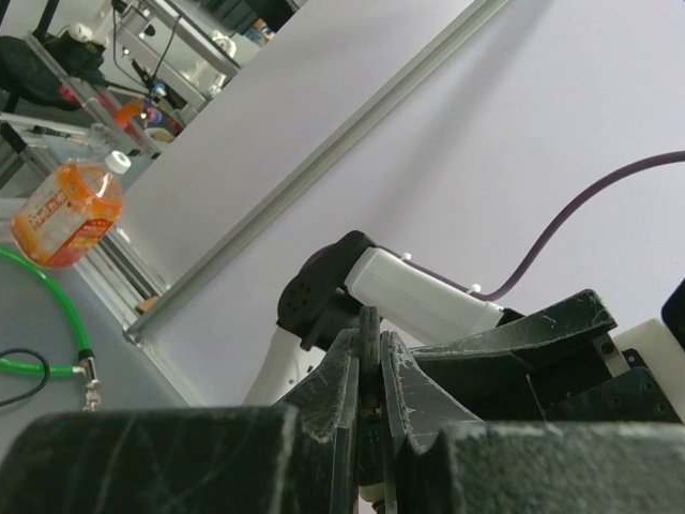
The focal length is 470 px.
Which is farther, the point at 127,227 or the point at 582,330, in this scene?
the point at 127,227

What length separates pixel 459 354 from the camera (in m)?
0.202

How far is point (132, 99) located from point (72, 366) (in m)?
1.037

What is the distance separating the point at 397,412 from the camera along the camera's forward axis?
7.9cm

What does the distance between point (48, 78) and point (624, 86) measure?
5.076 feet

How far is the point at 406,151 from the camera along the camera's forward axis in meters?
0.664

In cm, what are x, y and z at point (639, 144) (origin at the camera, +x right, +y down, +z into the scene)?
(39.6, -15.1, 58.9)

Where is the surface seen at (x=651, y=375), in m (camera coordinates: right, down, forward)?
(0.134, 0.052, 0.190)

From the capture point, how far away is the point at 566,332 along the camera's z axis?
20.7 centimetres

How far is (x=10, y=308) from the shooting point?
0.629 m

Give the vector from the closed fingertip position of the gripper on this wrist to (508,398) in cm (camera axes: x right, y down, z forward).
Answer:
(7.3, 4.2, 7.6)

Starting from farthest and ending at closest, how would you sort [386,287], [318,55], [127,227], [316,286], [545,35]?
[127,227] → [318,55] → [545,35] → [316,286] → [386,287]

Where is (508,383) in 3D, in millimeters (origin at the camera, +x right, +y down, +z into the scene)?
(83, 63, 224)

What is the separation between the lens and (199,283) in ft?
2.451

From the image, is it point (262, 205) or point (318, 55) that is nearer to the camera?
point (262, 205)

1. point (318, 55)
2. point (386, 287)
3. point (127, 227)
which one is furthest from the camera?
point (127, 227)

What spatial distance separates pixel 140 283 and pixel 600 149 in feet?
2.621

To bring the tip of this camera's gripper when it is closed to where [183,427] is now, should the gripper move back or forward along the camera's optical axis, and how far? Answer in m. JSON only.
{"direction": "back", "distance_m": 0.114}

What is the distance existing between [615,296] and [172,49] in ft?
3.358

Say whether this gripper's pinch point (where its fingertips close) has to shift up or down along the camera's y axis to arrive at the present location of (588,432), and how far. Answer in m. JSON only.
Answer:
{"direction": "up", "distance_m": 0.016}

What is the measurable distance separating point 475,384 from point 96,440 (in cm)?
20.8

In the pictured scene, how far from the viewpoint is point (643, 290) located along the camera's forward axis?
0.612 m

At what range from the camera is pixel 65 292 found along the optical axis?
2.372 feet

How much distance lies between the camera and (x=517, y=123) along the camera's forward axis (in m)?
0.624

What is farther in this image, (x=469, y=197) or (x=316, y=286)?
(x=469, y=197)

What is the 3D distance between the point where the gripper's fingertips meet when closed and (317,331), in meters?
0.328

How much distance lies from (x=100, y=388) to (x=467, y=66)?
666mm
